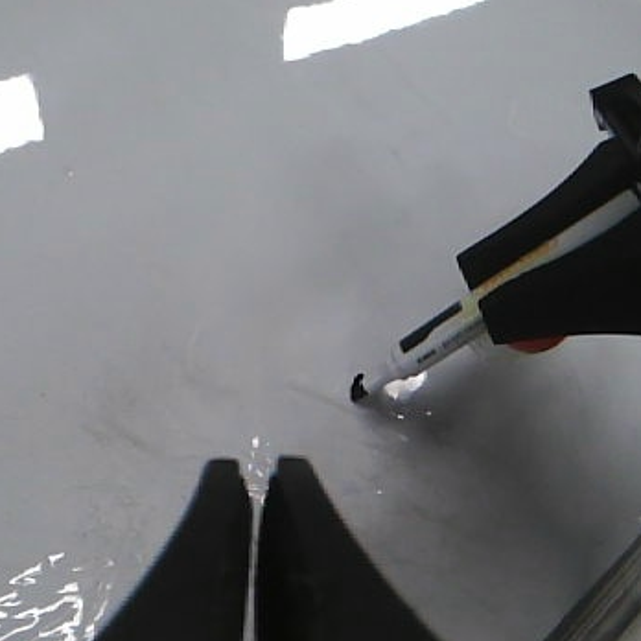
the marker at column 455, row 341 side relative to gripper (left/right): Right
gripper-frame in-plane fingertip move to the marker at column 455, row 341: Right 8.1 cm, down 7.9 cm
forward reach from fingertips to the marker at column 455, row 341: 22.1 cm
